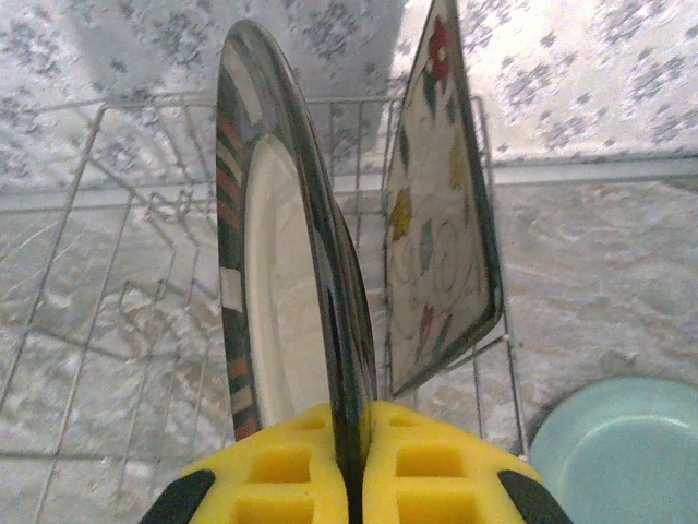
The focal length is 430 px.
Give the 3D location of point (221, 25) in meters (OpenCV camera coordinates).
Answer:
(-0.096, -0.177, 0.316)

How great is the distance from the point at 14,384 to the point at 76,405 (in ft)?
0.213

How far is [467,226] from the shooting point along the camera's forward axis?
202mm

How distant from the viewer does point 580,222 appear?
434 mm

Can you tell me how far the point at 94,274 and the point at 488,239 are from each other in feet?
1.335

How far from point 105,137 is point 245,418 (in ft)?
1.080

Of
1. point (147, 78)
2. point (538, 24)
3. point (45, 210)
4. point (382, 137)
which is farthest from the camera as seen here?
point (45, 210)

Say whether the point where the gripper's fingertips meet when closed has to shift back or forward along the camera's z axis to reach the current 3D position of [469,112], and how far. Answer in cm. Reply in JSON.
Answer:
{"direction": "forward", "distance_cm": 9.7}

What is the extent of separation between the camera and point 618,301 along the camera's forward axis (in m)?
0.397

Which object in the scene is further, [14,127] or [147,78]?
[14,127]

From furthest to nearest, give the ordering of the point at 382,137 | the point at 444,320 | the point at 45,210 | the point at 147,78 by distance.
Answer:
the point at 45,210 > the point at 382,137 > the point at 147,78 > the point at 444,320

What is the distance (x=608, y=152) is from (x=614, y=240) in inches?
4.40

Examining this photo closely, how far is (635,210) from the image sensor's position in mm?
437

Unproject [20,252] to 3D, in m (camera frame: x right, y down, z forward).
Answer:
(-0.344, -0.010, 0.439)

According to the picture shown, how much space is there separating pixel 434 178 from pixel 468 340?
0.128 metres

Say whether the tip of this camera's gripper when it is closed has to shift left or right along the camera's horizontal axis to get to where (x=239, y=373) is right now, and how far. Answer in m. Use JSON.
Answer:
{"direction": "left", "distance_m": 0.066}

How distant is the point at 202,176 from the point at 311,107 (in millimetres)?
151

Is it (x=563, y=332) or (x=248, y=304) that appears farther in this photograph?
(x=563, y=332)

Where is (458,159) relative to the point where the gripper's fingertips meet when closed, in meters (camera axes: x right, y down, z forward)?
(0.055, -0.088, 0.126)

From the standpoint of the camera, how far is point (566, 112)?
41.3cm

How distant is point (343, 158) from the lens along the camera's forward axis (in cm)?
45.7

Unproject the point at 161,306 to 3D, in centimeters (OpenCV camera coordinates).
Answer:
(-18.2, 4.2, 40.9)

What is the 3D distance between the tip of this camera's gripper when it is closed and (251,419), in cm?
15.9

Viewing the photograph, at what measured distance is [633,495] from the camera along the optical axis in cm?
32.5

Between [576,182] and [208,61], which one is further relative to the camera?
[576,182]

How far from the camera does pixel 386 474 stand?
6.3 cm

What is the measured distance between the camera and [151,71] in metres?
0.349
